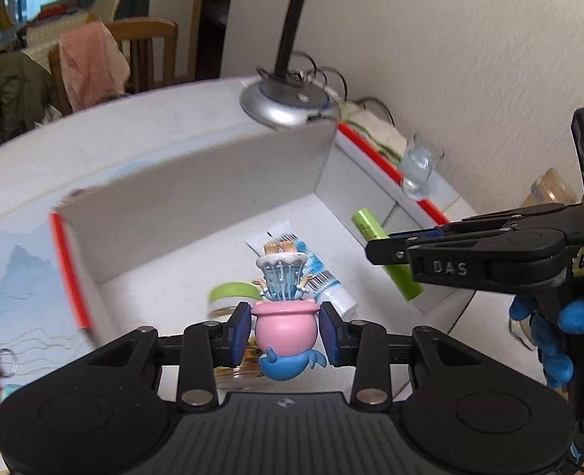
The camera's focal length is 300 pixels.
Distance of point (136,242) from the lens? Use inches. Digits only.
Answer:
9.5
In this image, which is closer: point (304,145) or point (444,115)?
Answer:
point (304,145)
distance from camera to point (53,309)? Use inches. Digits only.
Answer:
8.5
